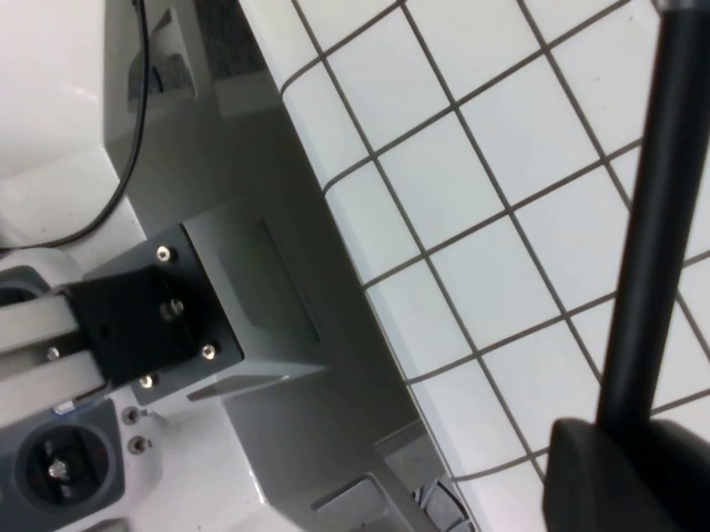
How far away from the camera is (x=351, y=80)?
38.1cm

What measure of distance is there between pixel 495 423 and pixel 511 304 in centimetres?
6.7

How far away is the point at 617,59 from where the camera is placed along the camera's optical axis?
0.335 meters

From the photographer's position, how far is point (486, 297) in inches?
14.51

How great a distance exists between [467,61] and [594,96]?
0.067 m

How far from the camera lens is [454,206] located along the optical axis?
1.208ft

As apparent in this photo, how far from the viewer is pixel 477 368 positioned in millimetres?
372

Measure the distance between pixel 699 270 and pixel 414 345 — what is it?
150 millimetres

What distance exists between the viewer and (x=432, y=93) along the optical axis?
0.366 metres

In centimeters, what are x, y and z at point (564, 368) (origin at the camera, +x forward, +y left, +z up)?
(35.6, -11.1, -4.6)

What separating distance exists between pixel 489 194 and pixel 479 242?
0.086 feet

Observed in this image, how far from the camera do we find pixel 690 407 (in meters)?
0.341

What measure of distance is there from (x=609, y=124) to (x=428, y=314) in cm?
13.6

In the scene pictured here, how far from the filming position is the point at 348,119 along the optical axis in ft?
1.261

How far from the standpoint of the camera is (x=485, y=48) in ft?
1.164

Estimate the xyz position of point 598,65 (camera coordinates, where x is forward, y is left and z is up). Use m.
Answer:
(0.339, -0.123, 0.107)

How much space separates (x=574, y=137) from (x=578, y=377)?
0.124 meters

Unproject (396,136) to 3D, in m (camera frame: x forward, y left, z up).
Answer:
(0.375, -0.024, 0.080)
